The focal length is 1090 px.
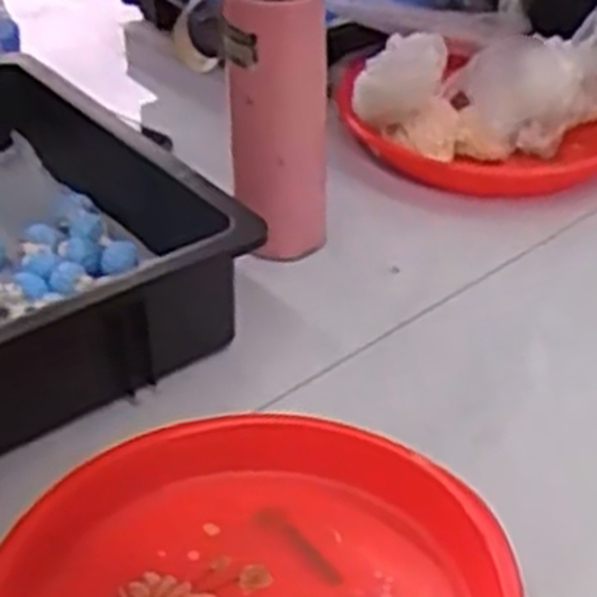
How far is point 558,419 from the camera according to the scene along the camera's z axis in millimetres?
644

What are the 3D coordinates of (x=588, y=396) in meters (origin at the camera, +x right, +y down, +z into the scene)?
(0.179, 0.060, 0.657)

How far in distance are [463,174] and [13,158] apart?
0.342m

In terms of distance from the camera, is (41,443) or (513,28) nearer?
(41,443)

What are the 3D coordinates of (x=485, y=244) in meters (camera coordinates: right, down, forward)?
(0.138, -0.040, 0.799)

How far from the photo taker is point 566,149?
2.933 ft

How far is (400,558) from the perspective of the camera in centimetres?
55.9

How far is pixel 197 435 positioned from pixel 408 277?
23.1cm

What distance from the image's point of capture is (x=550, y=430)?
0.639 meters

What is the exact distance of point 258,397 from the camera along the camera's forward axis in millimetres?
680

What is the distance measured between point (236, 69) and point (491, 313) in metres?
0.231

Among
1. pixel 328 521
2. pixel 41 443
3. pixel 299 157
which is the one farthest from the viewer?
pixel 299 157

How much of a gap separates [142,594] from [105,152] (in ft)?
1.125

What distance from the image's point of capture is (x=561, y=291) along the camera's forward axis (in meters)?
0.753

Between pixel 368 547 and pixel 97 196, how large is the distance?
36.0 cm

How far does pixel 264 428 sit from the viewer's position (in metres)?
0.612

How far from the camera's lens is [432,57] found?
84.4 centimetres

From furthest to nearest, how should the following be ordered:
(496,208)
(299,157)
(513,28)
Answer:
(513,28)
(496,208)
(299,157)

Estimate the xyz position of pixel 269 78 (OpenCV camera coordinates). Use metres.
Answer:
(-0.017, -0.138, 0.705)

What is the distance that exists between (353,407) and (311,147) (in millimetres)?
175

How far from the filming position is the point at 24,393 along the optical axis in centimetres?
61.5
